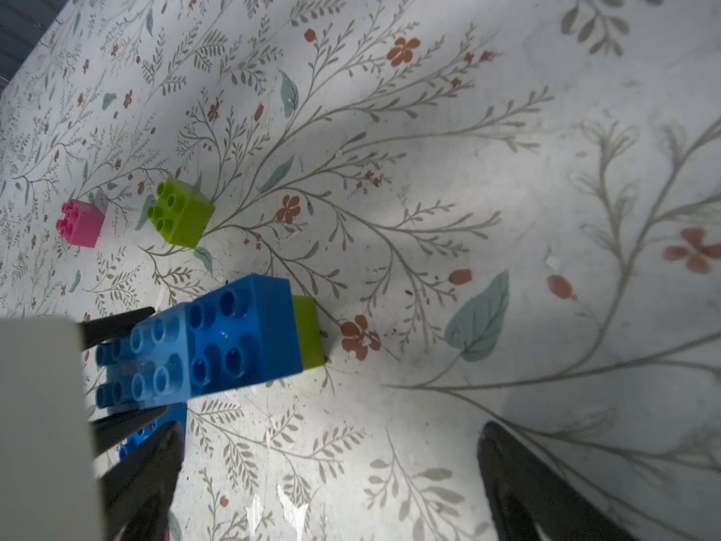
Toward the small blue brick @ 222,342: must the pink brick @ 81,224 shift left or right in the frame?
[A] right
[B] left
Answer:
A
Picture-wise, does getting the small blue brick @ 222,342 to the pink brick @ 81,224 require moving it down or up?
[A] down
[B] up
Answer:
B
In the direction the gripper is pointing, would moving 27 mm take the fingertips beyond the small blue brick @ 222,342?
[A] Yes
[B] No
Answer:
A
